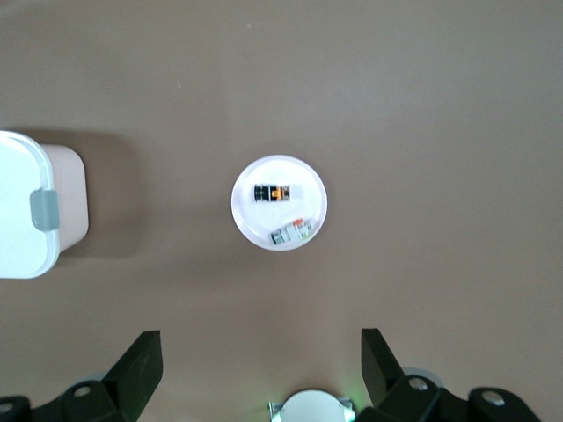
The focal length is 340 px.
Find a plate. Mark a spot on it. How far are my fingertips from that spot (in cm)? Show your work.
Where the fingertips would meet: at (260, 336), depth ≈ 16.4 cm
Plate: at (260, 217), depth ≈ 67.4 cm
Ahead = object depth - fingertip depth = 67.4 - 16.4 = 51.0 cm
Right of the fingertips ≈ -3.4 cm
Down from the fingertips ≈ -5.0 cm
Total distance = √(ahead² + right² + down²) = √(51.0² + (-3.4)² + (-5.0)²) = 51.4 cm
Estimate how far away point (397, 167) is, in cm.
65.2
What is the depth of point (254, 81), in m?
0.631
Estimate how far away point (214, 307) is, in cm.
72.2
